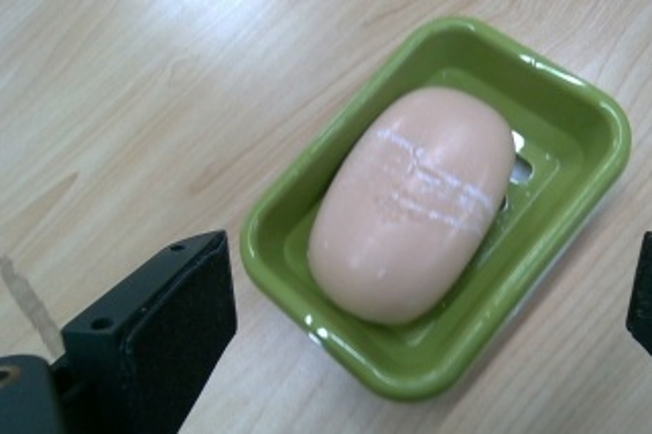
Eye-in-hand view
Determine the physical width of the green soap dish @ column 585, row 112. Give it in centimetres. I'd put it at 12.7 centimetres.
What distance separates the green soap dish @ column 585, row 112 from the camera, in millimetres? The camera is 156 millimetres from the green soap dish @ column 585, row 112.
